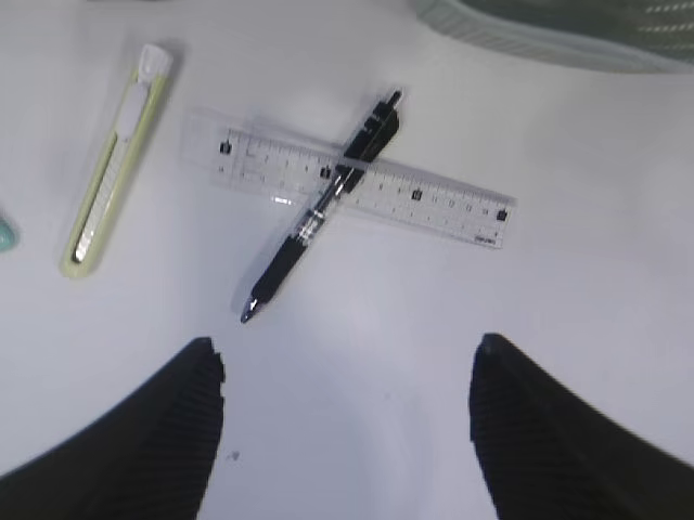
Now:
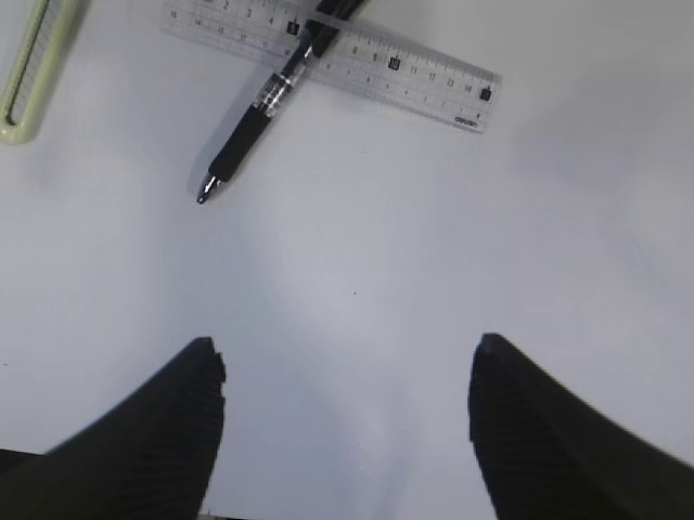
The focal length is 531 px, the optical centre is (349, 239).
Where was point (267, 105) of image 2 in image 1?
[302, 236]
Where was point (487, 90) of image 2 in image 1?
[503, 212]
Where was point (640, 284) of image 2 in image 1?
[656, 381]
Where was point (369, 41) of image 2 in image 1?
[393, 178]
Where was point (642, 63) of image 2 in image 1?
[647, 182]
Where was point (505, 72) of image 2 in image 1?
[518, 195]
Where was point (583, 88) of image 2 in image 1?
[593, 207]
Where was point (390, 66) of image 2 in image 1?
[414, 197]
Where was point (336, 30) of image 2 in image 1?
[363, 171]
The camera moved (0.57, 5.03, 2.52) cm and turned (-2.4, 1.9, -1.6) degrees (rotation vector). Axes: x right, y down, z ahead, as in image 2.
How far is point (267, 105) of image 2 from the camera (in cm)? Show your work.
Same point in image 1: (302, 236)
Lens distortion: small
With the camera's turn undone = (302, 236) rotated by (2.4, -1.9, 1.6) degrees = (285, 212)
Disparity in y = 212 - 105 = 107 px
Pixels from centre = 212 - 239 = -27 px
Depth = (focal length · move down - pixels from centre · move ahead) / disparity = (531 · 5.03 - (-27) · 2.52) / 107 = (2670.93 - (-68.04)) / 107 = 2738.97 / 107 = 25.6 cm
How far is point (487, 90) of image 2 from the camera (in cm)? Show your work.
Same point in image 1: (503, 212)
Lens distortion: small
With the camera's turn undone = (503, 212) rotated by (2.4, -1.9, 1.6) degrees = (485, 194)
Disparity in y = 194 - 90 = 104 px
Pixels from centre = 194 - 239 = -45 px
Depth = (focal length · move down - pixels from centre · move ahead) / disparity = (531 · 5.03 - (-45) · 2.52) / 104 = (2670.93 - (-113.4)) / 104 = 2784.33 / 104 = 26.8 cm
